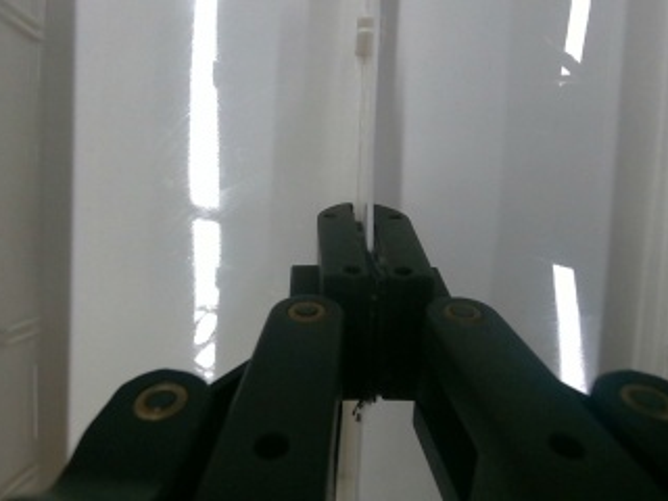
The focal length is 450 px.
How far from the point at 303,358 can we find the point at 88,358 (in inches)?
4.97

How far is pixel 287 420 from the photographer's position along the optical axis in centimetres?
5.5

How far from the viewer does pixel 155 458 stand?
0.051 meters

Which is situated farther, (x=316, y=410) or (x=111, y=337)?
(x=111, y=337)

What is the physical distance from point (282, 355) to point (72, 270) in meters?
0.123

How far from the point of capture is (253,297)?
0.518ft

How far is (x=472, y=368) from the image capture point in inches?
2.57

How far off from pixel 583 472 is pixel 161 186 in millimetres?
145

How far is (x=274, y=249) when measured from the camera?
6.15 inches

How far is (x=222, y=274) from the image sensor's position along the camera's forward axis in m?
0.158

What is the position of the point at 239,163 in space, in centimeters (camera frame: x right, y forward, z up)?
(-3.3, 15.5, 3.0)

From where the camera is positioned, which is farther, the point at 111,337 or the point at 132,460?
the point at 111,337

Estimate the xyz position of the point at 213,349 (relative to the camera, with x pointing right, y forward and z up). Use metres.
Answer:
(-0.043, 0.159, -0.035)

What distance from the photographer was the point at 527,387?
6.1cm

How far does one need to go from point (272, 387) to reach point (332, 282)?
0.028 m

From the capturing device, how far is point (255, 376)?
62 mm
